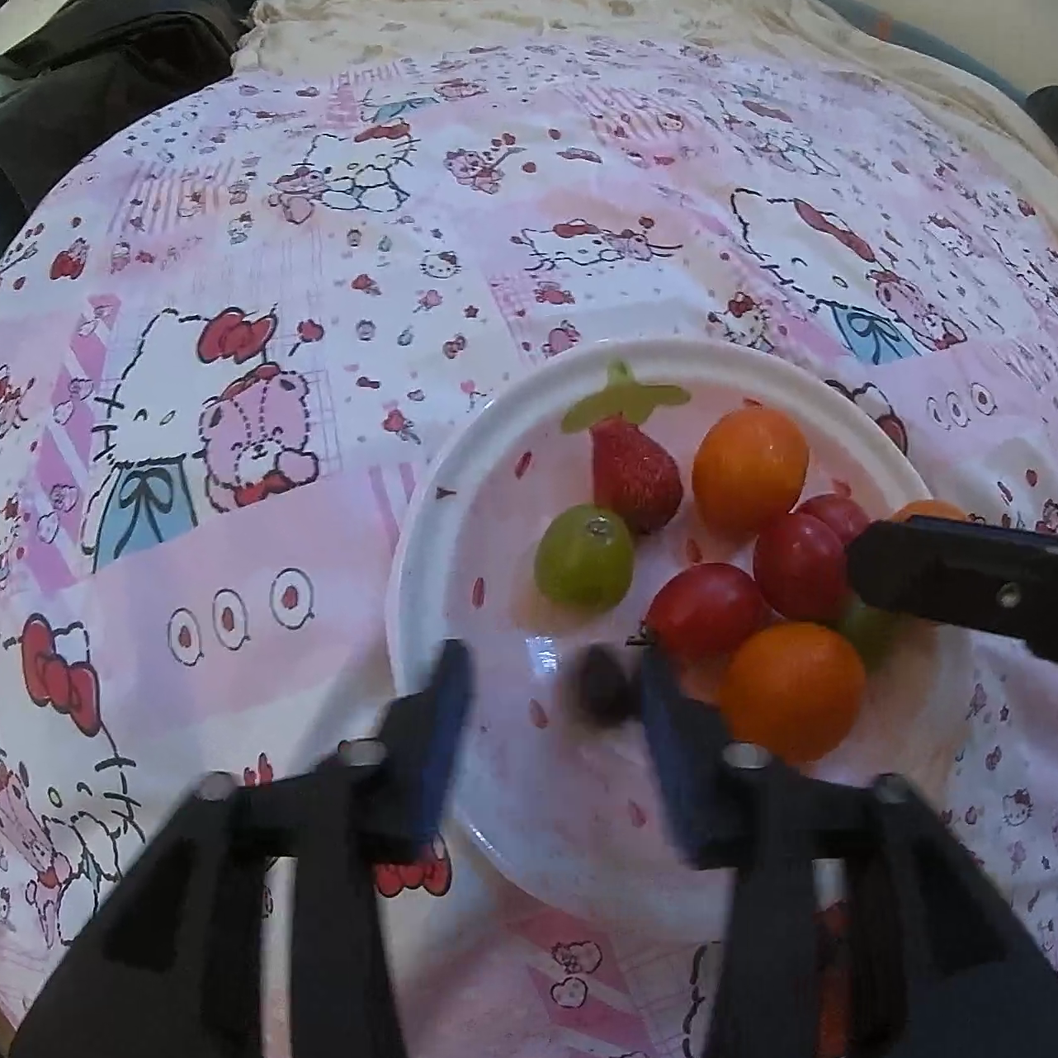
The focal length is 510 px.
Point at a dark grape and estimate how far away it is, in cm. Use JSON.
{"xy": [602, 686], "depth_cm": 14.4}
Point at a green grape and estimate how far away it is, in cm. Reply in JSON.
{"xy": [583, 557], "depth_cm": 13.9}
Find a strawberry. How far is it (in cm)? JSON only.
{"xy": [631, 474], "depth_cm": 15.3}
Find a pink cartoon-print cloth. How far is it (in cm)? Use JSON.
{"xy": [219, 413], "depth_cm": 15.3}
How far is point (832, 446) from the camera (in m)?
0.176
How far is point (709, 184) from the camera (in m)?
0.244
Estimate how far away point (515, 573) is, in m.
0.156
